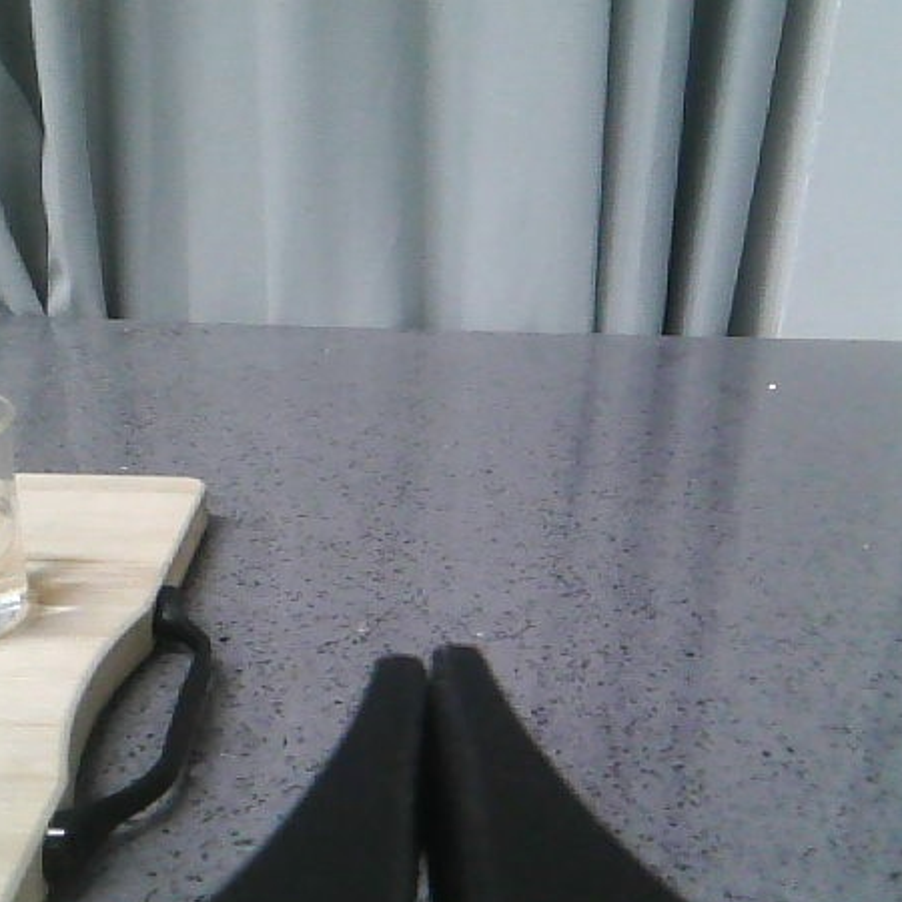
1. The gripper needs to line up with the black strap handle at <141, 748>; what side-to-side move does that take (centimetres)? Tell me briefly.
Around 8 cm to the left.
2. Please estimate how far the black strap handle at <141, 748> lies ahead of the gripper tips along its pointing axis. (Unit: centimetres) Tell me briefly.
12 cm more.
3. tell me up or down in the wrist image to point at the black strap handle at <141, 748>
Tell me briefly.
Down, in the image.
